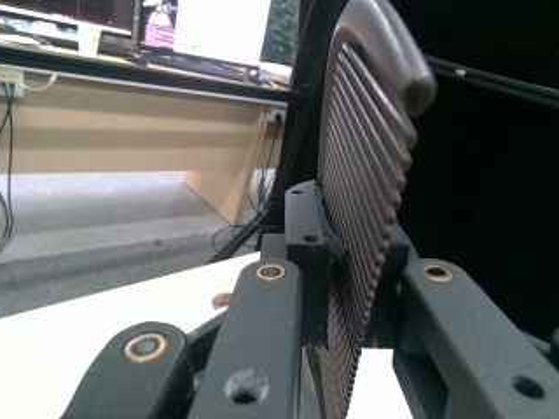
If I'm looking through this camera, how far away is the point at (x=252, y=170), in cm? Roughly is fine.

Estimated at 193 cm.

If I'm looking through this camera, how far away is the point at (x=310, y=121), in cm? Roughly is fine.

Estimated at 146 cm.

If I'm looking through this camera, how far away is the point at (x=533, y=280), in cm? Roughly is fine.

Estimated at 104 cm.

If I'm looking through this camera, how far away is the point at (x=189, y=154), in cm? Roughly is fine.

Estimated at 168 cm.

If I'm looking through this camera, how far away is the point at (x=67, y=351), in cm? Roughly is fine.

Estimated at 36 cm.

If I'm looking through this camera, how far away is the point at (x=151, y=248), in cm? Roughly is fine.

Estimated at 166 cm.

